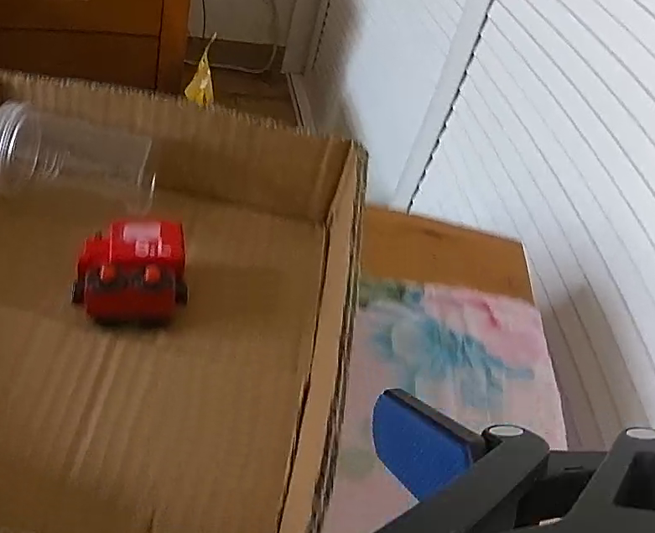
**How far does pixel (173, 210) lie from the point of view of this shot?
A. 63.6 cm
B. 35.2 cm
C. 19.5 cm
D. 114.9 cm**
B. 35.2 cm

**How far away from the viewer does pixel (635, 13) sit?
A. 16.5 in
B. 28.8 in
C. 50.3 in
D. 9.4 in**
A. 16.5 in

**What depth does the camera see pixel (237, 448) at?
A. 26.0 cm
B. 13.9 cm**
A. 26.0 cm

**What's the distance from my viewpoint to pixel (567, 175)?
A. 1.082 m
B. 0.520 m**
B. 0.520 m

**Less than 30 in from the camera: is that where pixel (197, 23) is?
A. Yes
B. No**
B. No

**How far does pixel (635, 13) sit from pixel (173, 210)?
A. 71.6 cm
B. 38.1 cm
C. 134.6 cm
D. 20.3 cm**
B. 38.1 cm

